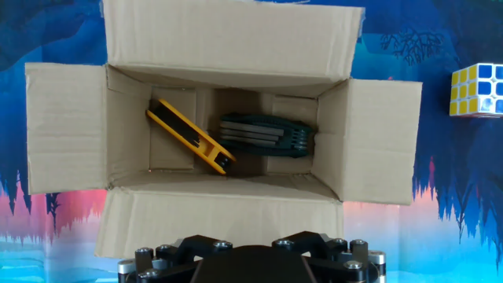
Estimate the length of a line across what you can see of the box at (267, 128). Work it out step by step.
True size ≈ 31.2 cm
Edges: (27, 128), (416, 128)
Size in pixels = 416 - 27 = 389 px
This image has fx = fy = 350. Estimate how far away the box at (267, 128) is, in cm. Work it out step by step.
Depth = focal length · true size / size in pixels = 350 · 31.2 / 389 = 28.1 cm
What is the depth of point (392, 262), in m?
0.452
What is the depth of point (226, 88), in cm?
43.5
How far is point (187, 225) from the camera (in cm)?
29.7
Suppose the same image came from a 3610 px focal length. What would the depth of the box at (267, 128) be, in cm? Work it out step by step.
Depth = focal length · true size / size in pixels = 3610 · 31.2 / 389 = 289.5 cm
